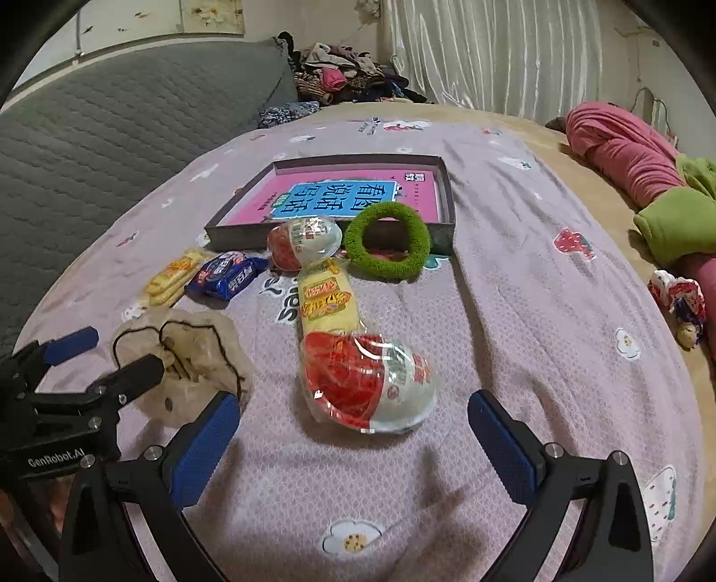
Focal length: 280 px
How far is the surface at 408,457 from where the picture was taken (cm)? 13.7 cm
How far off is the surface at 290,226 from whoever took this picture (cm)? 24.8 cm
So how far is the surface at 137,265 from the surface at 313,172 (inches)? 13.4 in
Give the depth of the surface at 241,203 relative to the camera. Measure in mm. 381 mm
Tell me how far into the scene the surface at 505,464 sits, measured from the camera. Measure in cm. 7.2 cm
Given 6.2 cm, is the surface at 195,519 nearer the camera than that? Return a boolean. false
